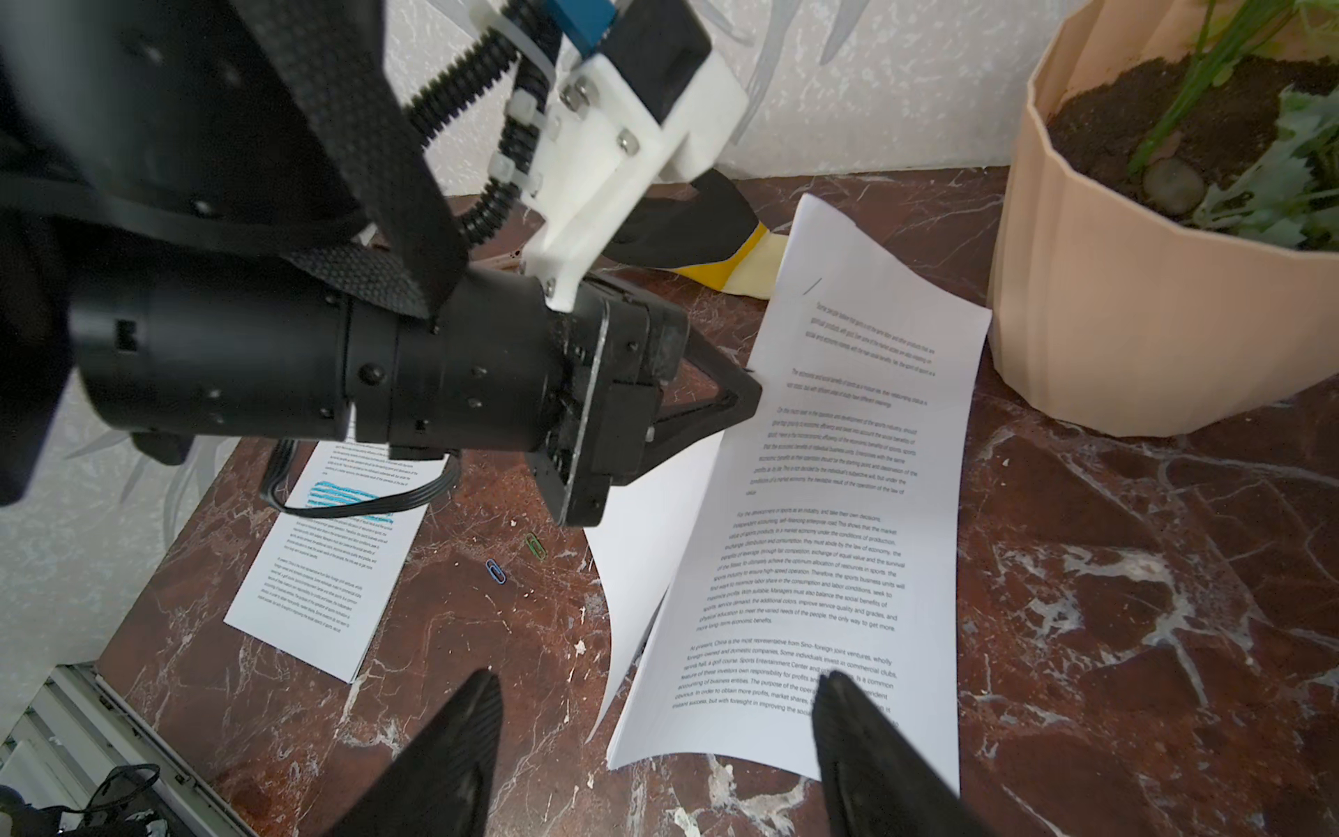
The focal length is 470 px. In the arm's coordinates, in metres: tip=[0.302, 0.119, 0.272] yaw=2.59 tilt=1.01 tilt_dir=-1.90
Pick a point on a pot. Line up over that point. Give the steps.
Pot: at (1131, 312)
Spot straight below the gripper: (786, 703)
Offset right in the image ~ 0.190 m
Offset up in the image ~ 0.150 m
Image right, in the arm's axes = (cos(yaw), sin(yaw)) = (cos(2.59), sin(2.59)) = (-0.852, 0.524)
Image up, in the arm's axes = (-sin(yaw), cos(yaw)) = (-0.524, -0.852)
Move = offset right * image right + offset up * image up = 0.190 * (-0.852, 0.524) + 0.150 * (-0.524, -0.852) = (-0.240, -0.028) m
Target = tip + move = (0.302, 0.119) + (-0.240, -0.028) = (0.062, 0.091) m
Length of the move = sqrt((-0.240)**2 + (-0.028)**2) = 0.242 m
Already lined up (within 0.02 m)? 0.242 >= 0.02, so no
